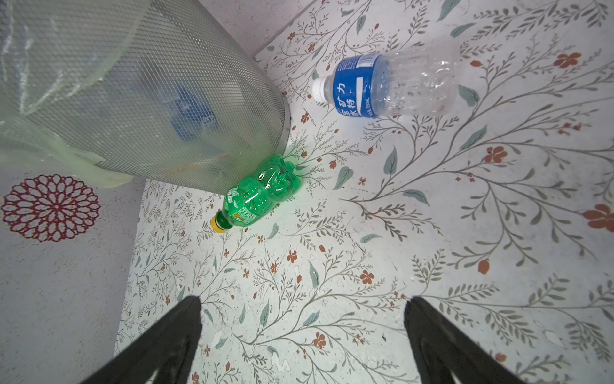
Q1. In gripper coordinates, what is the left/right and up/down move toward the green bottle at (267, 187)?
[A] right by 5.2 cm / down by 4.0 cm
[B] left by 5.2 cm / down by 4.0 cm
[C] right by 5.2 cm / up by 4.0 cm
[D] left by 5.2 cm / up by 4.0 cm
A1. B

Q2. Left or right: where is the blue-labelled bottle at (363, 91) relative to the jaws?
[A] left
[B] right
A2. B

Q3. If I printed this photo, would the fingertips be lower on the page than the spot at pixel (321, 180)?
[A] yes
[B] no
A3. A

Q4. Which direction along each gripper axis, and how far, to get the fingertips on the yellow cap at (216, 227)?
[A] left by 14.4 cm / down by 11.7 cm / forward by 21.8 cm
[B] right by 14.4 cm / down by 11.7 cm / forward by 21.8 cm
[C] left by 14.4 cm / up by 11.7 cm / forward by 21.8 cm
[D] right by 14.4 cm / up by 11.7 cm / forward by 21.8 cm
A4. A

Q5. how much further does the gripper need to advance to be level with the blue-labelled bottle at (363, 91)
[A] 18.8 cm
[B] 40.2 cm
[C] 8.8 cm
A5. A

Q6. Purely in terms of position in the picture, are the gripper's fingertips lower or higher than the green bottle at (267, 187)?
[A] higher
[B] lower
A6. B

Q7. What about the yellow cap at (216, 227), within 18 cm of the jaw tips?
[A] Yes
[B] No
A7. B

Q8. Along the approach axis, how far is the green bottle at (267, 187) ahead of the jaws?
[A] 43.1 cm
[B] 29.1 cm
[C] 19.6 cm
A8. C

